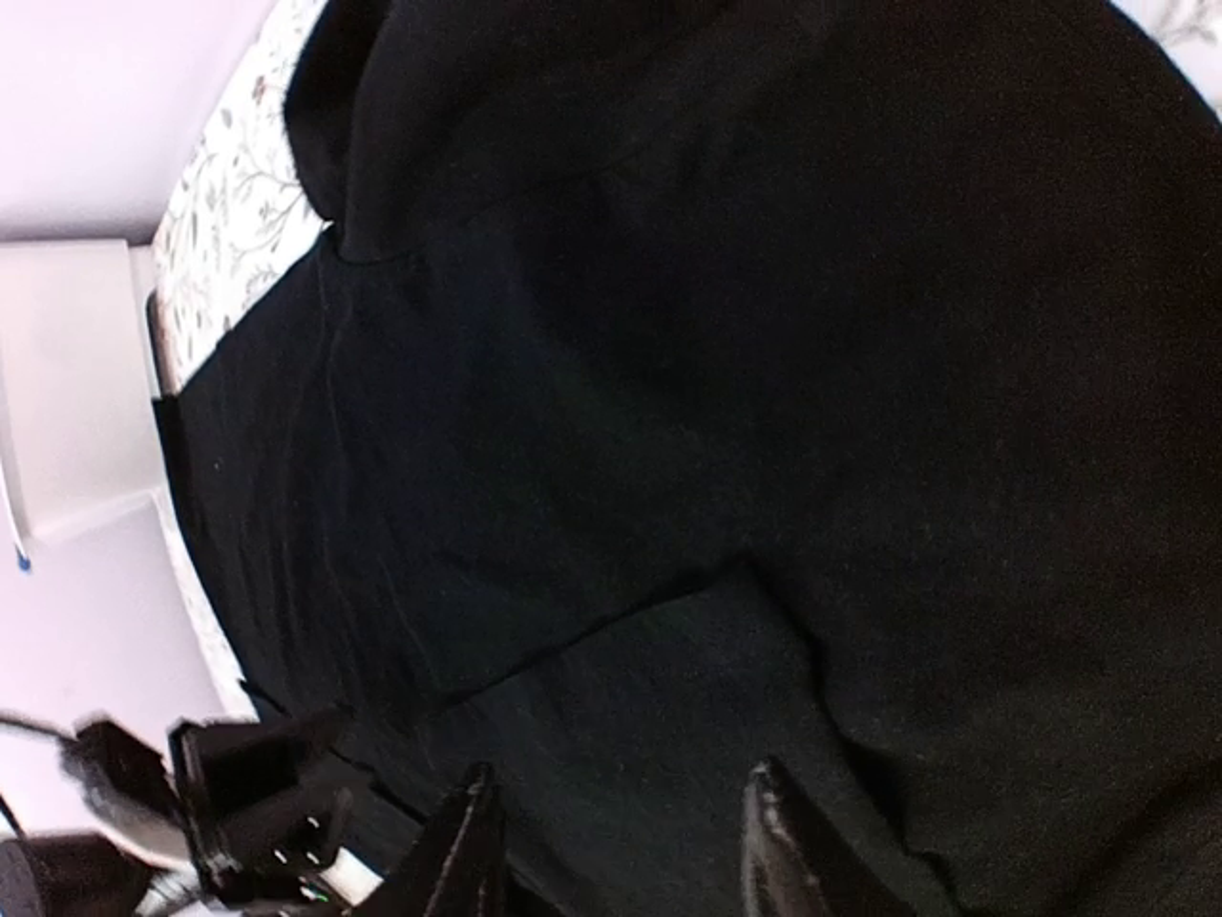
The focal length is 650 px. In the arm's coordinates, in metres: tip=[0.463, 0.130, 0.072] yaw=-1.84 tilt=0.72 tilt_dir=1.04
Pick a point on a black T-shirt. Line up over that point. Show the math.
Black T-shirt: pixel (728, 396)
Going straight down, the gripper lands at: (792, 633)
Offset right in the image: about -0.018 m
Offset up in the image: about 0.050 m
Image right, in the arm's axes = (cos(yaw), sin(yaw)) = (cos(-1.84), sin(-1.84)) = (-0.266, -0.964)
Image up, in the arm's axes = (-sin(yaw), cos(yaw)) = (0.964, -0.266)
Move = offset right * image right + offset up * image up = -0.018 * (-0.266, -0.964) + 0.050 * (0.964, -0.266) = (0.053, 0.004) m
New position = tip + move = (0.463, 0.130) + (0.053, 0.004) = (0.516, 0.134) m
Distance to move = sqrt(0.053^2 + 0.004^2) = 0.053 m
Already lined up (within 0.02 m)? 0.053 >= 0.02, so no
